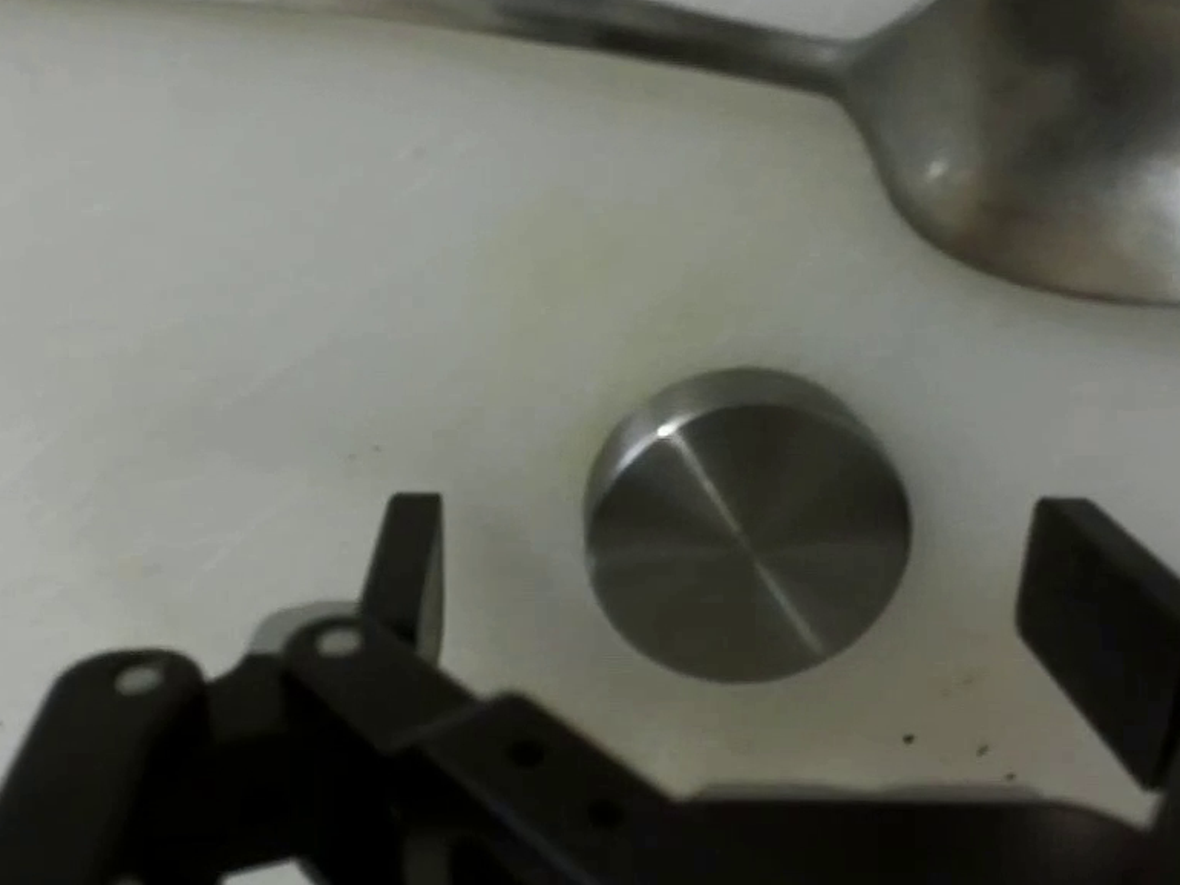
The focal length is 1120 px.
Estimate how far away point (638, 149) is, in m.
0.148
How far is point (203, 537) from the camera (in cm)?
17.0
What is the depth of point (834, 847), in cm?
8.9
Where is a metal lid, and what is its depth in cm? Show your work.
Position in the image: (745, 493)
Edge pixels: (605, 612), (875, 443)
Apparent size = sqrt((875 - 605)^2 + (612 - 443)^2) = 319 px
Physical size ≈ 4.3 cm
Distance = focal length * physical size / apparent size = 1120 * 4.3 / 319 = 15.1 cm
